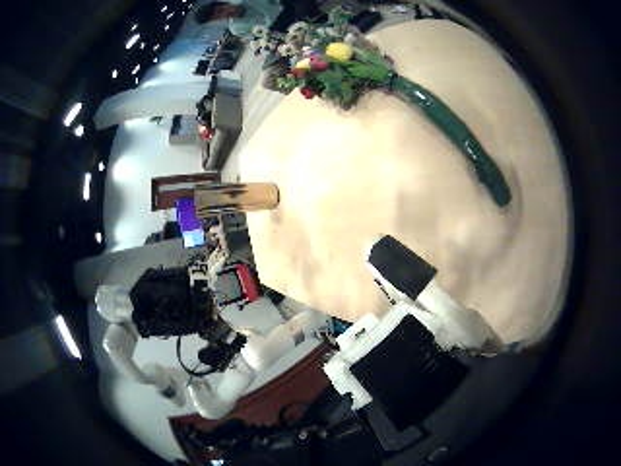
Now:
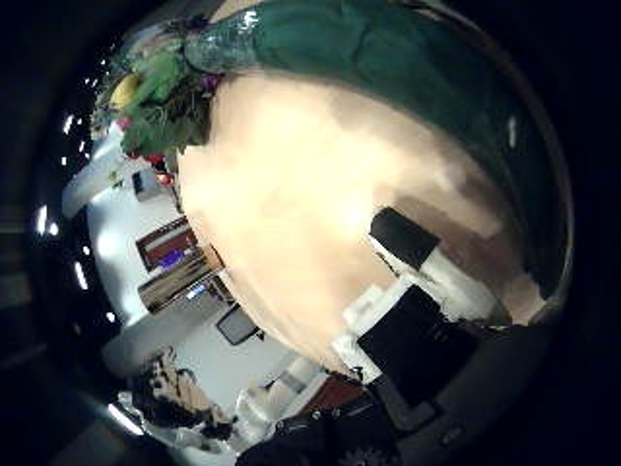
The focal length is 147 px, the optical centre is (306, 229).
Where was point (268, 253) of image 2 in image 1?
[366, 181]
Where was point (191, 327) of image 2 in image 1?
hidden
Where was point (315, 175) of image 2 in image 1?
[418, 147]
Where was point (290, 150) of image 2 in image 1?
[410, 136]
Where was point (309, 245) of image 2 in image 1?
[403, 175]
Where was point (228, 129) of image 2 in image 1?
[374, 112]
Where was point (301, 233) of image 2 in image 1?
[401, 169]
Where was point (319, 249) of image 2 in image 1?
[407, 177]
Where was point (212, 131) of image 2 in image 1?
[357, 106]
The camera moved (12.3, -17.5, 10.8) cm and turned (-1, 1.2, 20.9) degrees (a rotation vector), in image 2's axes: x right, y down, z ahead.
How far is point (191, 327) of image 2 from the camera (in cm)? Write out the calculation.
In image 1: hidden, so can't triangulate
Depth ~ 158.1 cm
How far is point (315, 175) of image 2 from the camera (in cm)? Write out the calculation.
In image 1: (418, 147)
Lens distortion: too large to triangulate
Depth ~ 9.2 cm
